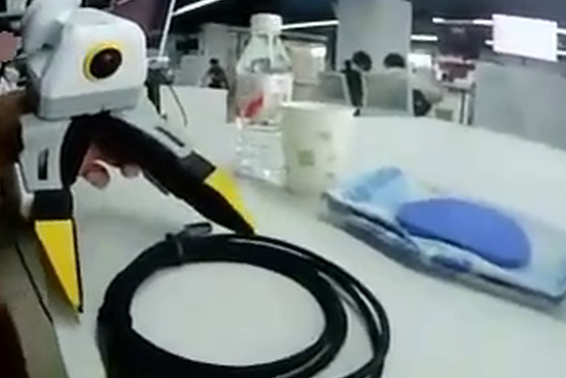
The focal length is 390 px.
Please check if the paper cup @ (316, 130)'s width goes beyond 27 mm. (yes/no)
Yes.
